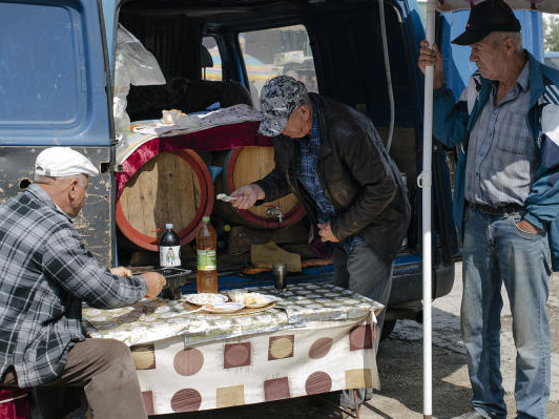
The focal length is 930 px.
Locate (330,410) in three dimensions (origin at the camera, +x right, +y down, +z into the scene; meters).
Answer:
(0.27, 1.05, 4.91)

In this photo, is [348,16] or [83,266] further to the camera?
[348,16]

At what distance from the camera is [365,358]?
4.56 metres

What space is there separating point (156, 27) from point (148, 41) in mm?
112

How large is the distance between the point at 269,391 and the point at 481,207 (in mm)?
1316

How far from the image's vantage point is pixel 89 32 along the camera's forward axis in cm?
450

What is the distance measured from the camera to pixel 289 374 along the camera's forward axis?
4393mm

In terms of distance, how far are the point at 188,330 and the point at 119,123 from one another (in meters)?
1.28

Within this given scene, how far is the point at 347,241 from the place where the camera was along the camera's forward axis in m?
4.79

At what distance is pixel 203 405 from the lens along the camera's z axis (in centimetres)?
426

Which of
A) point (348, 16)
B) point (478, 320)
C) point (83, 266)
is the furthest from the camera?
point (348, 16)

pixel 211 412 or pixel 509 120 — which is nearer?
pixel 509 120

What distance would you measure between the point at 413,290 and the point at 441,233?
37cm

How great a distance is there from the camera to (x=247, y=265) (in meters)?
5.28

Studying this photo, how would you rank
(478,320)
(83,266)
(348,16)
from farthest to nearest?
(348,16) > (478,320) > (83,266)

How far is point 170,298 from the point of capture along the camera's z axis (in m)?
4.59

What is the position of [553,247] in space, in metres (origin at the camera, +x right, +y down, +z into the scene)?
(1.26, 0.17, 4.24)

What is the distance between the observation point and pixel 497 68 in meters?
4.29

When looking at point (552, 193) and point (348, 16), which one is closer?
point (552, 193)

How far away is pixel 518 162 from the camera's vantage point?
4.23m

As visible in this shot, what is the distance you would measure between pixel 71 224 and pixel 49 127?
735mm

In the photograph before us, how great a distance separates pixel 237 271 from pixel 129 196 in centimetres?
74

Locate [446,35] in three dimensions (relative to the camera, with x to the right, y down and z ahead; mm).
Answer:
(974, -1020, 5387)
